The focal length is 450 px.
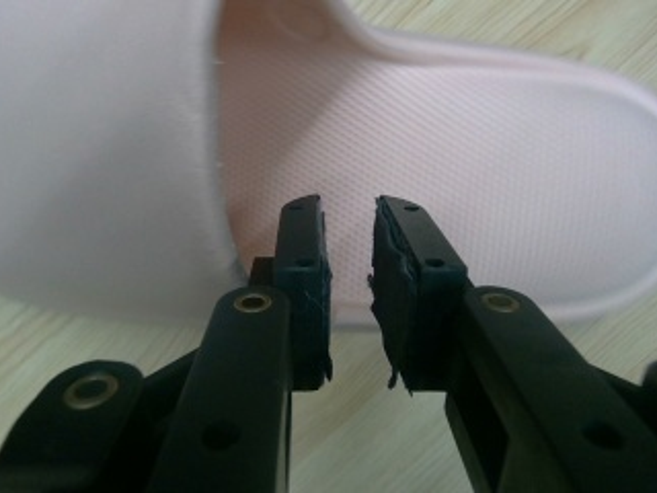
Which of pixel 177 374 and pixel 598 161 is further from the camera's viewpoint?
pixel 598 161

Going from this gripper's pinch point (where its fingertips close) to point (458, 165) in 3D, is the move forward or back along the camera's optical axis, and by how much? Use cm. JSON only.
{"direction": "forward", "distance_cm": 5.0}

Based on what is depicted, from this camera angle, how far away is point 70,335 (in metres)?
0.15

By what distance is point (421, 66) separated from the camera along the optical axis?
15.3 cm

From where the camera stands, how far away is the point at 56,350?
15.1cm

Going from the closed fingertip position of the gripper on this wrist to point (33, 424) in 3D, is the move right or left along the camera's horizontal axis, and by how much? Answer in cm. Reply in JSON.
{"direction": "left", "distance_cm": 3.9}

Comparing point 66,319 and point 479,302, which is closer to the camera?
point 479,302

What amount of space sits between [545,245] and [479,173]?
3.6 cm

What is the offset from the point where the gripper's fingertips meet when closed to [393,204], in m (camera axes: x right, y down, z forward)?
(0.014, -0.006, 0.003)

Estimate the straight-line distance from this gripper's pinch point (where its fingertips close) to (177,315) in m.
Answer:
0.07

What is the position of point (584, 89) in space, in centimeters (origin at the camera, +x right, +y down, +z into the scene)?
(9.1, -5.6, 16.0)

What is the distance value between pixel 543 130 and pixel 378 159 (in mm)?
60

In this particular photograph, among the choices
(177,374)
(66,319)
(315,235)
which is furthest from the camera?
(66,319)

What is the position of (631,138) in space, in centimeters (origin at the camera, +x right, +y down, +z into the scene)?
(11.0, -3.9, 16.3)

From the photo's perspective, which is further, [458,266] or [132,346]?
[132,346]

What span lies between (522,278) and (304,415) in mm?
93

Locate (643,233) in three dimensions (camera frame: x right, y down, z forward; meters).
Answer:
(0.117, -0.005, 0.167)

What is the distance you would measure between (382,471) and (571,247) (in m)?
0.11

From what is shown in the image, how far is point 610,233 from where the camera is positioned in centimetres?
16.5

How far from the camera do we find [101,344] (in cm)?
15.2

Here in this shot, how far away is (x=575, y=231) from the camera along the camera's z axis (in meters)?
0.16

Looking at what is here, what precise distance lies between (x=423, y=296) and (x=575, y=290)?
0.366 ft

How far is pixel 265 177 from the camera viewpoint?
153mm

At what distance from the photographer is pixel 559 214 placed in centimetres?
16.3

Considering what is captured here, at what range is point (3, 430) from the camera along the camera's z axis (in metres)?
0.15

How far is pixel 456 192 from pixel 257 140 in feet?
0.24

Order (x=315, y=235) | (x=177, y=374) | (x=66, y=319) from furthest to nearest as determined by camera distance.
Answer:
(x=66, y=319), (x=315, y=235), (x=177, y=374)
